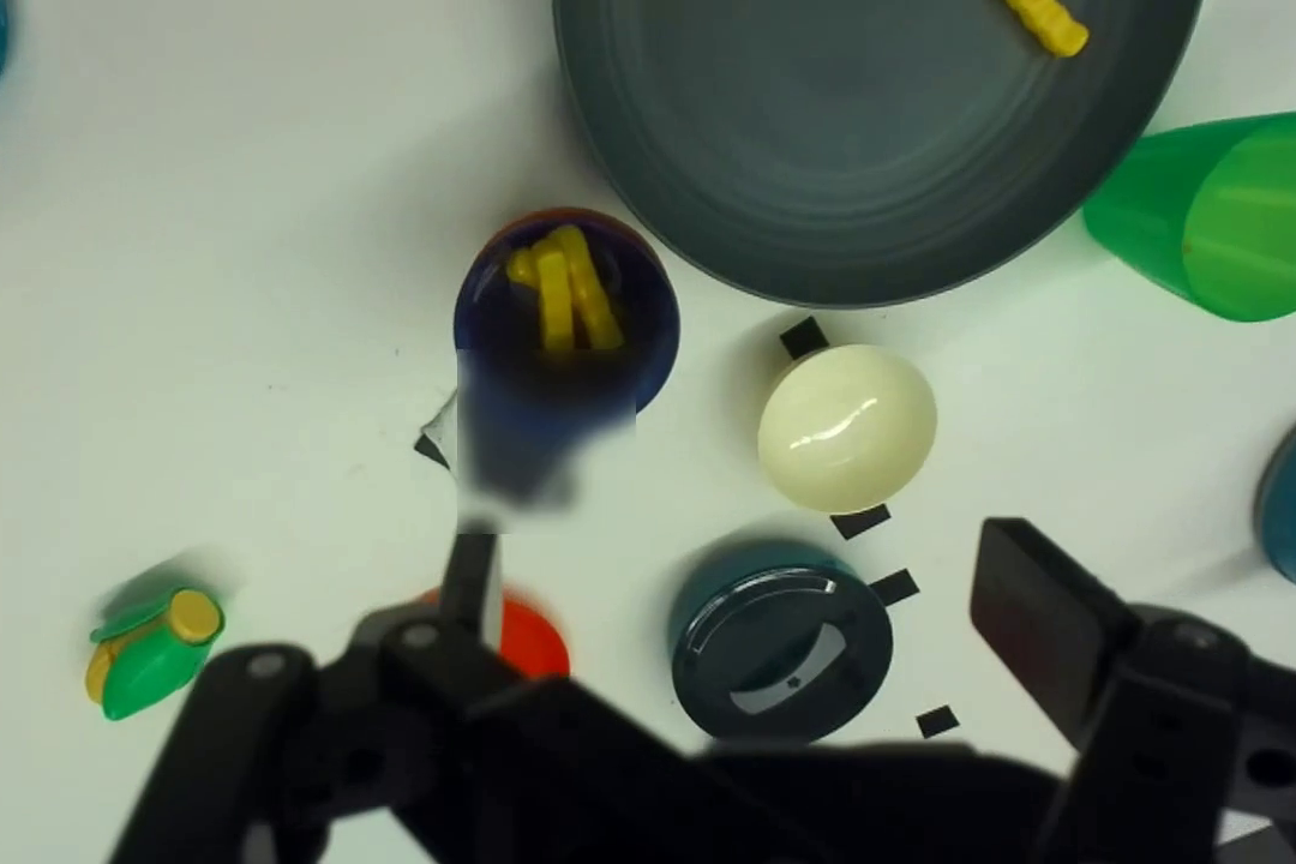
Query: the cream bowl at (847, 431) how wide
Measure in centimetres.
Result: Around 7.9cm.
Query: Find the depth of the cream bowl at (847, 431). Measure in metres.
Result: Around 0.414m.
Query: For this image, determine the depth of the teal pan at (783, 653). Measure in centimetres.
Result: Around 44.5cm.
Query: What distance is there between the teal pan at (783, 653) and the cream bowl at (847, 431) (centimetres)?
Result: Around 11.9cm.
